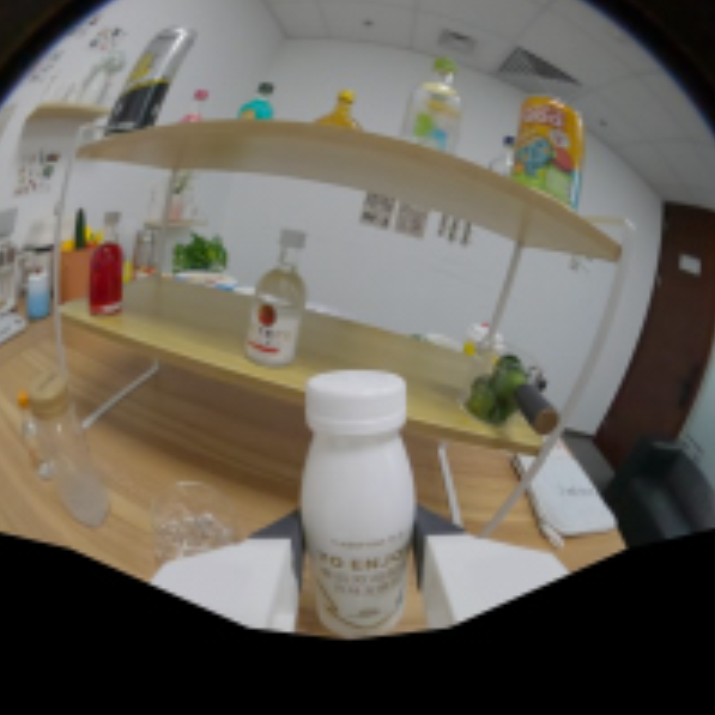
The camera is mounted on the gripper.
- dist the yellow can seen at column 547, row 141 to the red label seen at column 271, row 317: 23.2cm
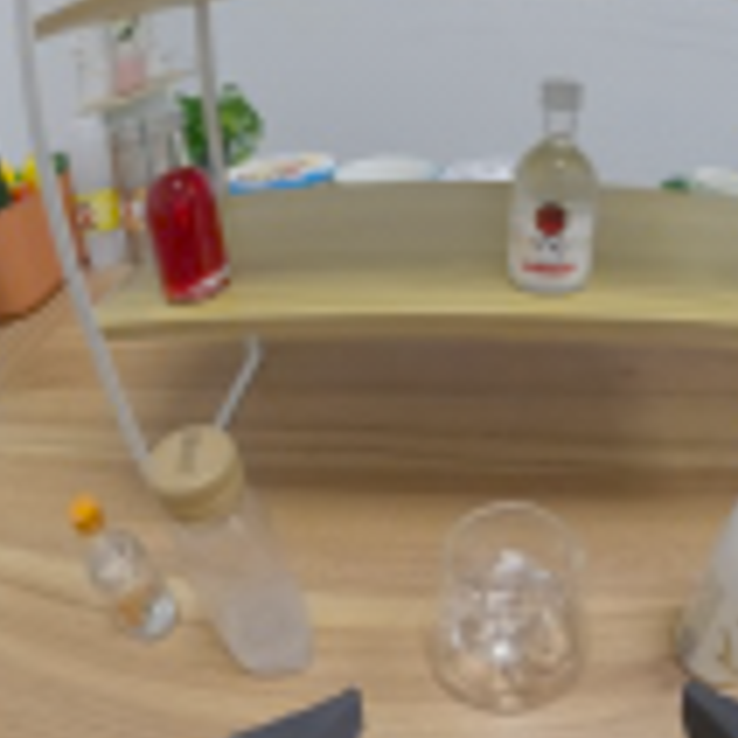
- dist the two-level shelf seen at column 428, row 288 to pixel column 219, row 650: 23.1cm
